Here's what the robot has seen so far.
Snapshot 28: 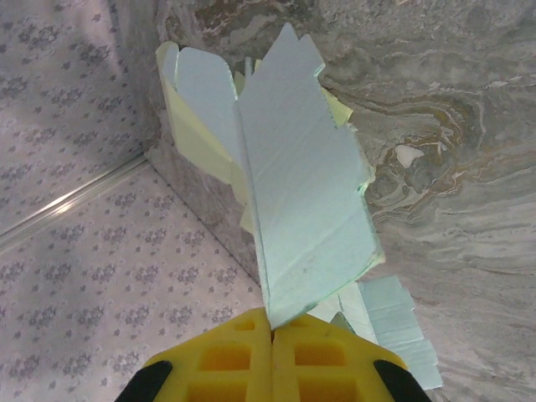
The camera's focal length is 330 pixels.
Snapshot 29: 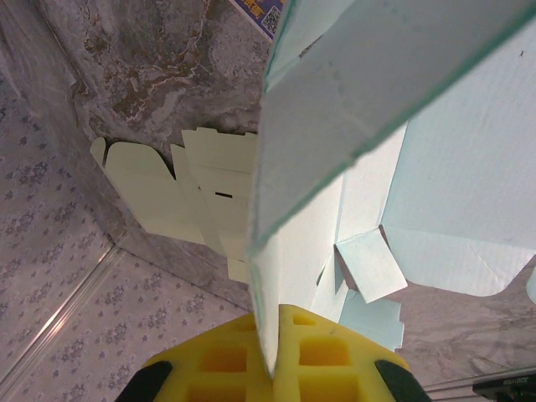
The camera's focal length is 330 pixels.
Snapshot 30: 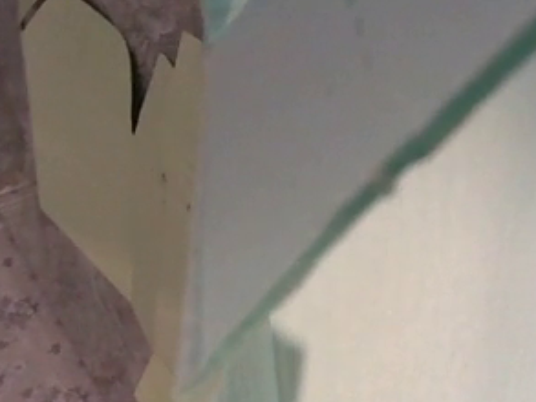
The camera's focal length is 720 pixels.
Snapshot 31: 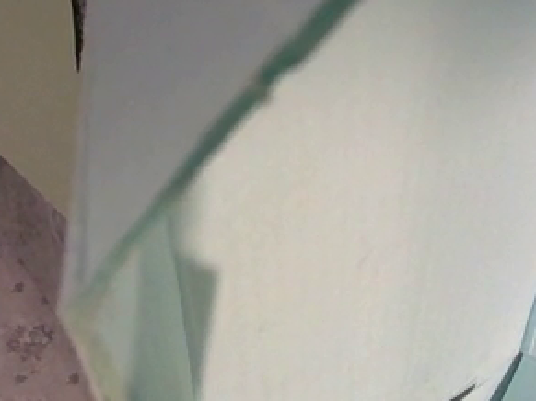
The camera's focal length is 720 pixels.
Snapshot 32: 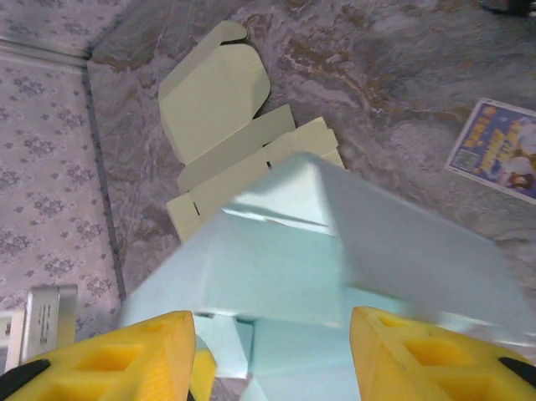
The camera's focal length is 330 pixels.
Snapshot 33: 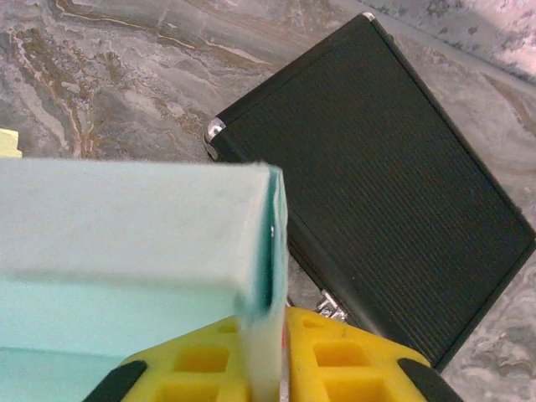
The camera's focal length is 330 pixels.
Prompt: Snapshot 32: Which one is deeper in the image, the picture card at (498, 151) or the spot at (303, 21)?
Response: When the spot at (303, 21) and the picture card at (498, 151) are compared by camera distance, the farther is the spot at (303, 21).

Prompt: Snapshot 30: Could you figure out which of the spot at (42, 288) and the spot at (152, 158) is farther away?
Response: Between the spot at (42, 288) and the spot at (152, 158), the more distant from the lens is the spot at (42, 288).

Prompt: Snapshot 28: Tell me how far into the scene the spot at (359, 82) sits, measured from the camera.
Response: The spot at (359, 82) has a depth from the camera of 0.237 m.

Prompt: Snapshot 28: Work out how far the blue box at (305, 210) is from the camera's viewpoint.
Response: The range from the camera to the blue box at (305, 210) is 0.084 m.

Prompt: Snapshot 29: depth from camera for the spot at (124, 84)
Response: Relative to the camera, the spot at (124, 84) sits at a depth of 0.304 m.

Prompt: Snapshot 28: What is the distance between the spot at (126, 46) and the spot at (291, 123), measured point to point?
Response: distance from the spot at (126, 46) to the spot at (291, 123) is roughly 0.493 m

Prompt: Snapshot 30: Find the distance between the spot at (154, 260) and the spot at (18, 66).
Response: The real-world distance between the spot at (154, 260) and the spot at (18, 66) is approximately 0.209 m.

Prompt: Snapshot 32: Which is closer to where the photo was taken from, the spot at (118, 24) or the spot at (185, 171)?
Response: Looking at the spot at (118, 24) and the spot at (185, 171), what sits nearer the lens is the spot at (185, 171).

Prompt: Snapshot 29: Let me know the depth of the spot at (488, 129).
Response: The depth of the spot at (488, 129) is 0.179 m.

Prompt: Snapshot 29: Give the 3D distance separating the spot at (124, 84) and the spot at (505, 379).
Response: Measured in 3D, the distance from the spot at (124, 84) to the spot at (505, 379) is 0.582 m.

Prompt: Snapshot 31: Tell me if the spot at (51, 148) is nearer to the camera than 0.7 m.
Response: Yes

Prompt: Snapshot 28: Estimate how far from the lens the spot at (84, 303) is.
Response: From the lens, the spot at (84, 303) is about 0.656 m away.

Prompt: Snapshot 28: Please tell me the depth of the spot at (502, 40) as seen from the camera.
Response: The camera is separated from the spot at (502, 40) by 0.163 m.

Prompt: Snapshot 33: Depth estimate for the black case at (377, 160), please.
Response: The camera depth at the black case at (377, 160) is 0.293 m.

